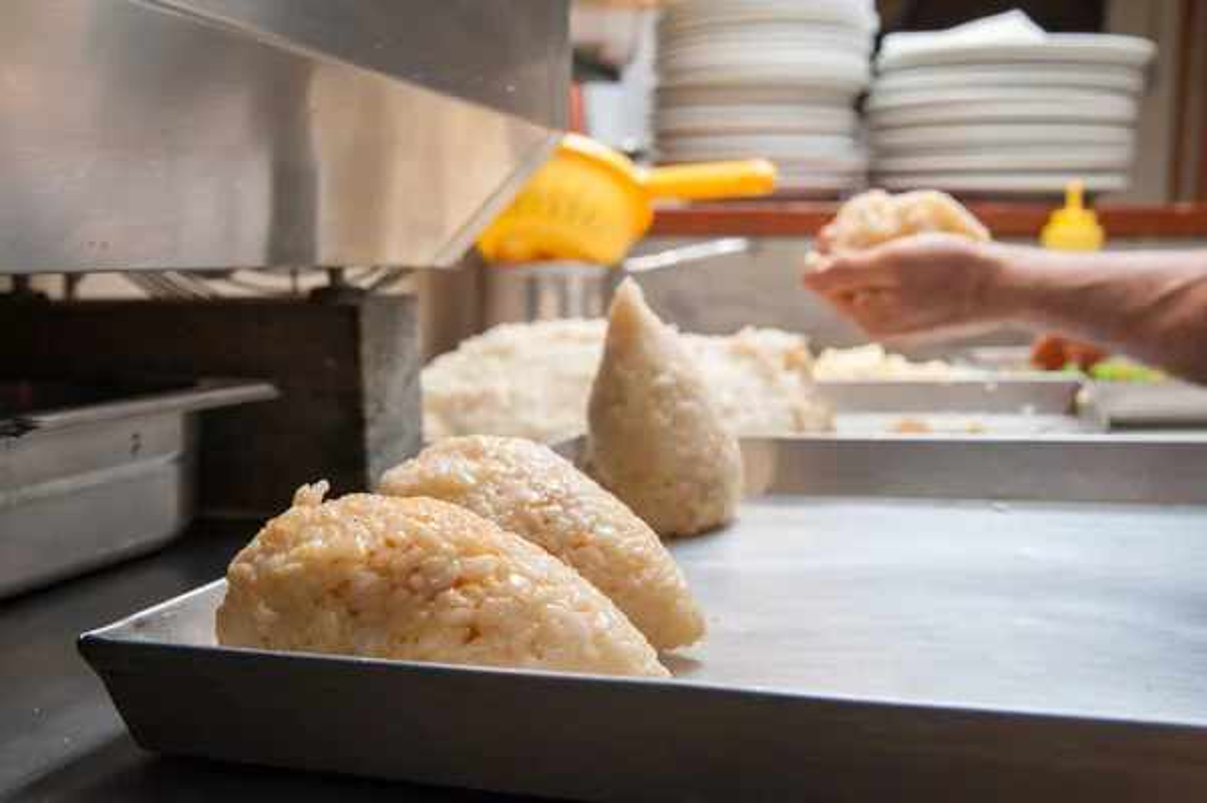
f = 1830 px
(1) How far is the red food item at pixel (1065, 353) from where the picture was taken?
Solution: The red food item at pixel (1065, 353) sits about 1639 millimeters away.
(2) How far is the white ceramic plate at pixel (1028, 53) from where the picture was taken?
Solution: The white ceramic plate at pixel (1028, 53) sits about 1847 millimeters away.
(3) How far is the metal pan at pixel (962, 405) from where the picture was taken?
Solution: The metal pan at pixel (962, 405) sits about 1538 millimeters away.
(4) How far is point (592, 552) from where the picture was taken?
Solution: Point (592, 552) sits about 918 millimeters away.
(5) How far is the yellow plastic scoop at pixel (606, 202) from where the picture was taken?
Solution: The yellow plastic scoop at pixel (606, 202) sits about 1504 millimeters away.
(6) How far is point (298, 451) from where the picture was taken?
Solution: Point (298, 451) sits about 1120 millimeters away.
